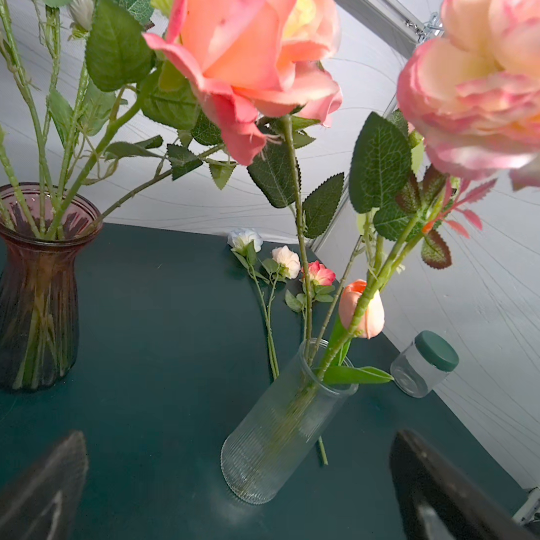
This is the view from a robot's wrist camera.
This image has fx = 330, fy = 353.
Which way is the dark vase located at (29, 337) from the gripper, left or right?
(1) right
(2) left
(2) left
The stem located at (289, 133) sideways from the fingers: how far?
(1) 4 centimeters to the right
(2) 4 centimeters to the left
(1) 4 centimeters to the right
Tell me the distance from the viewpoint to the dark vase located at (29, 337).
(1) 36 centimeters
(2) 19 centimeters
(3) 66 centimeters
(1) 36 centimeters
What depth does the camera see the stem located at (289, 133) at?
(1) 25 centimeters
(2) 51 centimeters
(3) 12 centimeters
(1) 25 centimeters
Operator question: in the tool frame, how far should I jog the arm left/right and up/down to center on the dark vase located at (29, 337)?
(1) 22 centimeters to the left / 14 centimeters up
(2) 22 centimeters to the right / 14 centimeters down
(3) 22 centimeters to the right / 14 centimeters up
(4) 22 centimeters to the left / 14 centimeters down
(4) 22 centimeters to the left / 14 centimeters down
